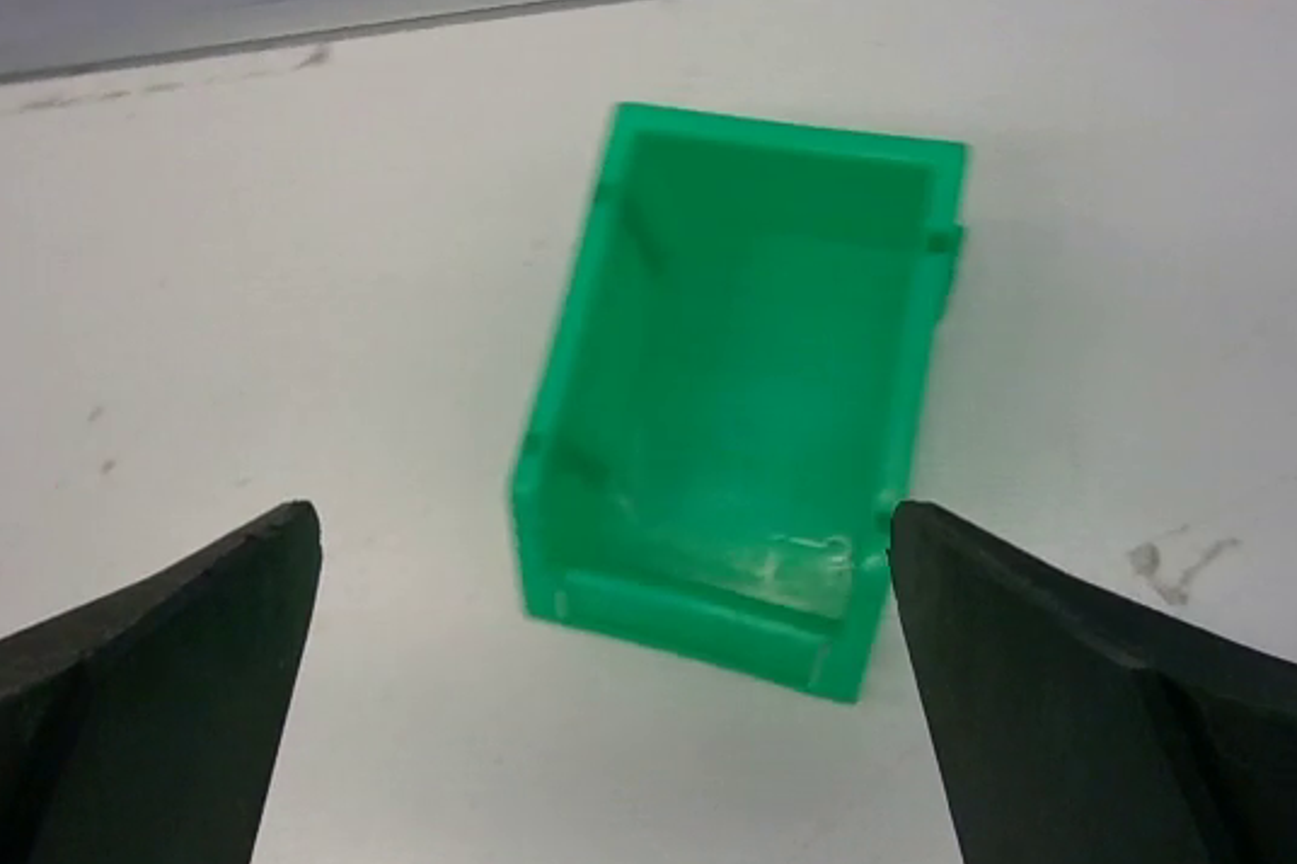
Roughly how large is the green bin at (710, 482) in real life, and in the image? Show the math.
True size ~ 17.7 cm
Edges: (674, 649), (787, 124)
Size in pixels = sqrt((787 - 674)**2 + (649 - 124)**2) = 537 px
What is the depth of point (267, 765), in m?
0.124
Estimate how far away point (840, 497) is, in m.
0.340
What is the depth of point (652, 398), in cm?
36.5
